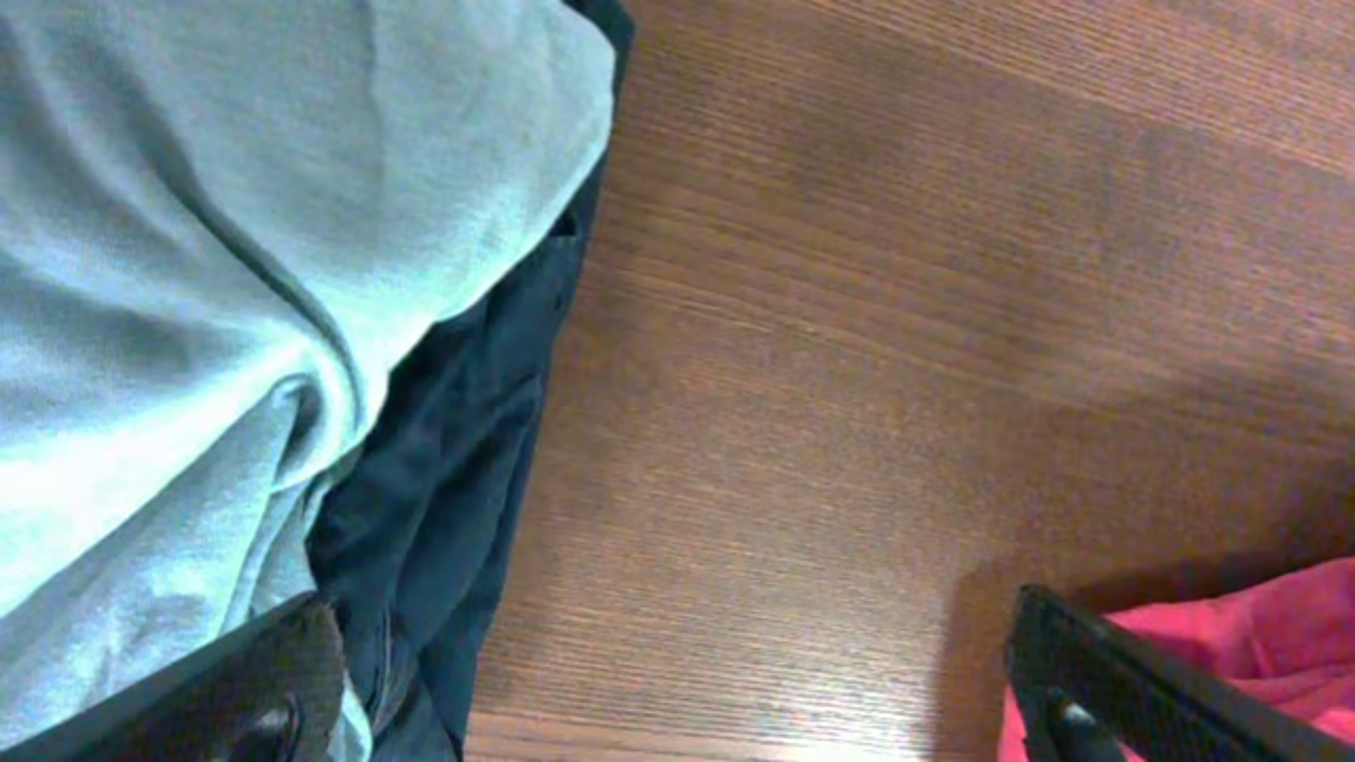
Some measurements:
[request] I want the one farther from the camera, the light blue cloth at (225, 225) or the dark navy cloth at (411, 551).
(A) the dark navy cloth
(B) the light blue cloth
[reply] (A) the dark navy cloth
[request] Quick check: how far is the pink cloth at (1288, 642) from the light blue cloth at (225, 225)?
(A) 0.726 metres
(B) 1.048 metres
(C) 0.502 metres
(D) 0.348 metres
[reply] (D) 0.348 metres
